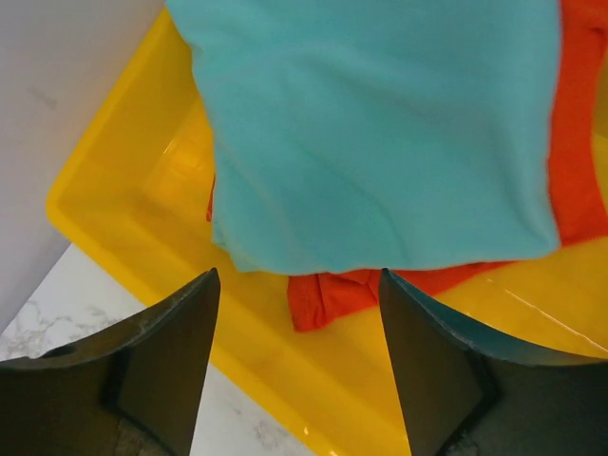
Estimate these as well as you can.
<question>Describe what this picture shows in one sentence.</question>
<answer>Two dark gripper fingers reach toward a teal cloth lying over a red cloth in a yellow tray.</answer>
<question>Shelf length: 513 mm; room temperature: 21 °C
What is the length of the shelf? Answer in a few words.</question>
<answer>513 mm</answer>
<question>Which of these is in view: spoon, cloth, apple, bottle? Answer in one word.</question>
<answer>Cloth</answer>
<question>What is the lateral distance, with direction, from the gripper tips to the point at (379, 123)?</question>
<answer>4.4 cm right</answer>
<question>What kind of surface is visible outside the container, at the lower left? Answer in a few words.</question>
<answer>A whitish, marbled surface</answer>
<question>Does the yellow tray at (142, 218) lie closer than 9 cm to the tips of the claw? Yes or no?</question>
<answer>no</answer>
